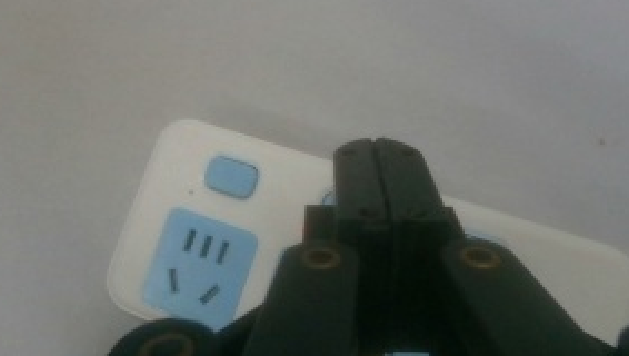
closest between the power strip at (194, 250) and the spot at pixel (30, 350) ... The power strip at (194, 250)
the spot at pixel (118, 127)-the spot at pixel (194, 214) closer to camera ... The spot at pixel (194, 214)
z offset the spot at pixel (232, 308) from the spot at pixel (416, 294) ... 8.4 centimeters
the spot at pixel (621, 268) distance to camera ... 15.0 centimeters
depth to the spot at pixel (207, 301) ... 16.6 centimeters
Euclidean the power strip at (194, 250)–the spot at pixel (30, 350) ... 9.0 centimeters
